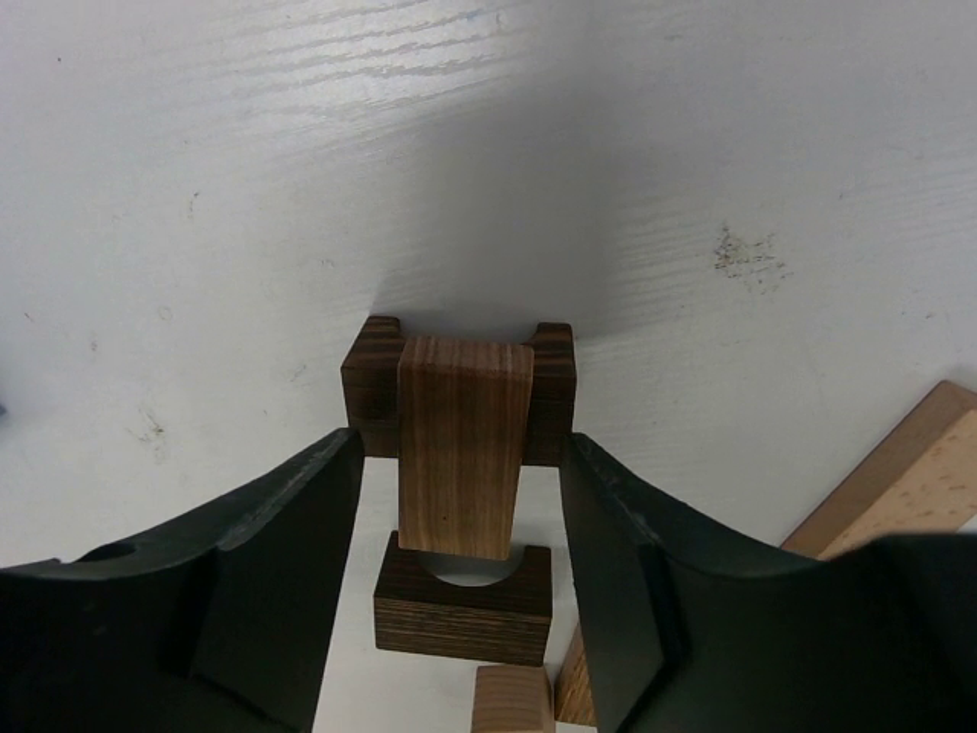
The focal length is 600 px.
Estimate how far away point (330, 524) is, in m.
0.123
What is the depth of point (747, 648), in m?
0.052
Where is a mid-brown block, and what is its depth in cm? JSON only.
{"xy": [913, 484], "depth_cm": 17.4}
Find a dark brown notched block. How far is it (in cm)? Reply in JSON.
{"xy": [425, 614], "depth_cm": 19.9}
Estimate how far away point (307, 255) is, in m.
0.167
